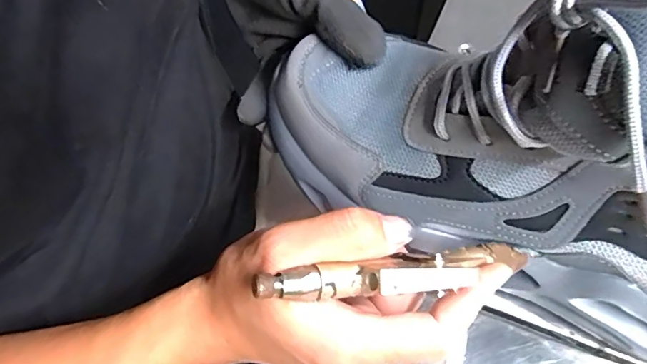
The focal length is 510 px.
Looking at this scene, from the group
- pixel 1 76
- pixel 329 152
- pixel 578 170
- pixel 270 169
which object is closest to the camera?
pixel 1 76

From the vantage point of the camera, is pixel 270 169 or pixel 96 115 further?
pixel 270 169

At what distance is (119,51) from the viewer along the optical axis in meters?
0.23

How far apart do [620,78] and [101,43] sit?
0.20 metres

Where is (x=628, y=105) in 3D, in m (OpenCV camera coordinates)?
(0.095, -0.024, 0.158)

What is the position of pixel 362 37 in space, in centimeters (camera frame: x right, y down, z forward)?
(2.1, -7.6, 26.7)

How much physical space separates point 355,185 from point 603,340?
0.508 feet

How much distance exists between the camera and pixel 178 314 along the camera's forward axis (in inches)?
9.01

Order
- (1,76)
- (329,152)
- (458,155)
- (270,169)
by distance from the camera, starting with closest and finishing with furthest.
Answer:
(1,76) → (458,155) → (329,152) → (270,169)

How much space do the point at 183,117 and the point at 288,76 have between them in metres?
0.07

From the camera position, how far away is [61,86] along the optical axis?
0.681 feet

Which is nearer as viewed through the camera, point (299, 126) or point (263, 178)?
point (299, 126)

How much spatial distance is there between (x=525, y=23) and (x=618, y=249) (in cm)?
11.2

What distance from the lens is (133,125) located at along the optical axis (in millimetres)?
257

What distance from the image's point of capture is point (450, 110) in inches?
9.39

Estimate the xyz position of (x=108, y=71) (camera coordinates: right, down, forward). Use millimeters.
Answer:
(-97, -50, 228)

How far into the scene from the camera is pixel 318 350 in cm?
19.8

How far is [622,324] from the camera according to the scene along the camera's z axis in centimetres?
25.7

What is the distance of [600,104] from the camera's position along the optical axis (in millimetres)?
168

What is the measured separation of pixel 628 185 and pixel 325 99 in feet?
0.49

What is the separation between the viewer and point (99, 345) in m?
0.23

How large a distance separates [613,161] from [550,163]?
0.04 meters

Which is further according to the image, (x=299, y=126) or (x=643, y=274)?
(x=299, y=126)
